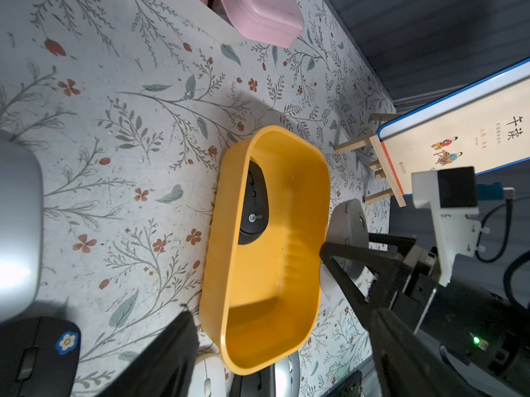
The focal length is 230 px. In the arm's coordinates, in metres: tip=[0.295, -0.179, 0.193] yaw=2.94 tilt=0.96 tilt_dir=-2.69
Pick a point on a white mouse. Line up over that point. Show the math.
White mouse: pixel (207, 383)
Going straight down, the gripper lands at: (136, 257)
Offset right in the image ~ 0.063 m
Offset up in the image ~ -0.129 m
Image right, in the arm's axes = (cos(yaw), sin(yaw)) = (cos(2.94), sin(2.94)) = (-0.980, 0.200)
Image up, in the arm's axes = (-sin(yaw), cos(yaw)) = (-0.200, -0.980)
Move = offset right * image right + offset up * image up = 0.063 * (-0.980, 0.200) + (-0.129) * (-0.200, -0.980) = (-0.036, 0.139) m
Goal = tip + move = (0.295, -0.179) + (-0.036, 0.139) = (0.259, -0.040) m
Length of the move = sqrt((-0.036)**2 + 0.139**2) = 0.144 m
Lined up before the move (within 0.02 m)? 0.144 >= 0.02, so no
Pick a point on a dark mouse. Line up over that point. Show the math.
Dark mouse: pixel (255, 197)
Going straight down, the gripper lands at: (136, 257)
Offset right in the image ~ 0.114 m
Offset up in the image ~ 0.051 m
Image right, in the arm's axes = (cos(yaw), sin(yaw)) = (cos(2.94), sin(2.94)) = (-0.980, 0.200)
Image up, in the arm's axes = (-sin(yaw), cos(yaw)) = (-0.200, -0.980)
Move = offset right * image right + offset up * image up = 0.114 * (-0.980, 0.200) + 0.051 * (-0.200, -0.980) = (-0.122, -0.027) m
Goal = tip + move = (0.295, -0.179) + (-0.122, -0.027) = (0.173, -0.206) m
Length of the move = sqrt((-0.122)**2 + (-0.027)**2) = 0.125 m
Lined up before the move (within 0.02 m)? 0.125 >= 0.02, so no
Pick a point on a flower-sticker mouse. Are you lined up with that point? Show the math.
Flower-sticker mouse: pixel (66, 343)
Going straight down, the gripper lands at: (136, 257)
Offset right in the image ~ -0.048 m
Offset up in the image ~ -0.046 m
Image right, in the arm's axes = (cos(yaw), sin(yaw)) = (cos(2.94), sin(2.94)) = (-0.980, 0.200)
Image up, in the arm's axes = (-sin(yaw), cos(yaw)) = (-0.200, -0.980)
Move = offset right * image right + offset up * image up = -0.048 * (-0.980, 0.200) + (-0.046) * (-0.200, -0.980) = (0.056, 0.035) m
Goal = tip + move = (0.295, -0.179) + (0.056, 0.035) = (0.351, -0.144) m
Length of the move = sqrt(0.056**2 + 0.035**2) = 0.066 m
Lined up (within 0.02 m)? 0.066 >= 0.02, so no
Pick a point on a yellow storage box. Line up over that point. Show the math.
Yellow storage box: pixel (260, 288)
Going straight down, the gripper lands at: (136, 257)
Offset right in the image ~ 0.154 m
Offset up in the image ~ -0.065 m
Image right, in the arm's axes = (cos(yaw), sin(yaw)) = (cos(2.94), sin(2.94)) = (-0.980, 0.200)
Image up, in the arm's axes = (-sin(yaw), cos(yaw)) = (-0.200, -0.980)
Move = offset right * image right + offset up * image up = 0.154 * (-0.980, 0.200) + (-0.065) * (-0.200, -0.980) = (-0.138, 0.095) m
Goal = tip + move = (0.295, -0.179) + (-0.138, 0.095) = (0.157, -0.084) m
Length of the move = sqrt((-0.138)**2 + 0.095**2) = 0.168 m
Lined up before the move (within 0.02 m)? 0.168 >= 0.02, so no
